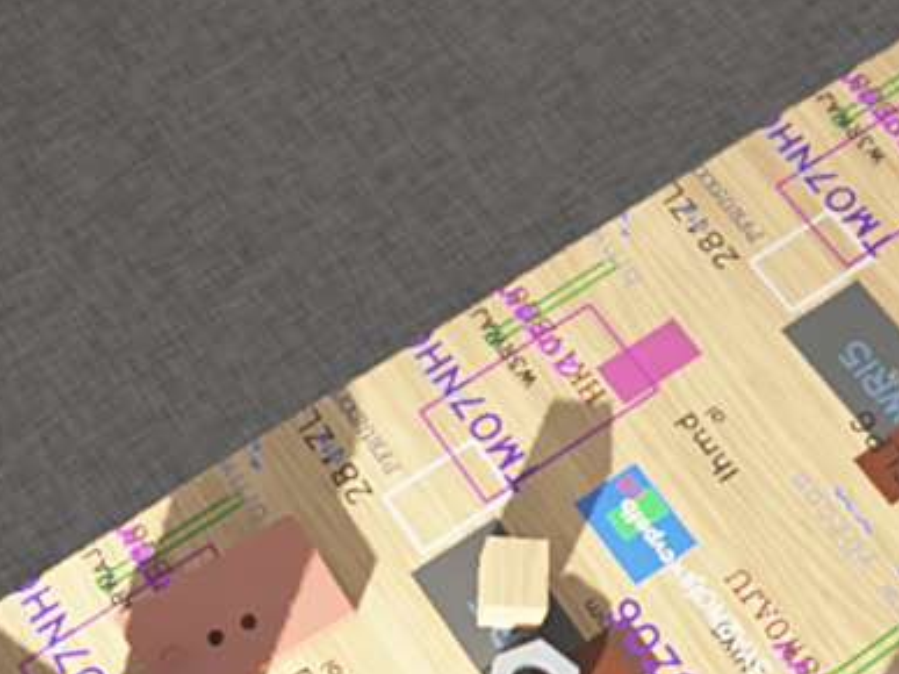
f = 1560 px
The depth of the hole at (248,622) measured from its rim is 0.012 meters.
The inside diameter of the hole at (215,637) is 0.008 meters.
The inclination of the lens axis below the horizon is 67°.
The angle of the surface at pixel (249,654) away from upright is 90°.
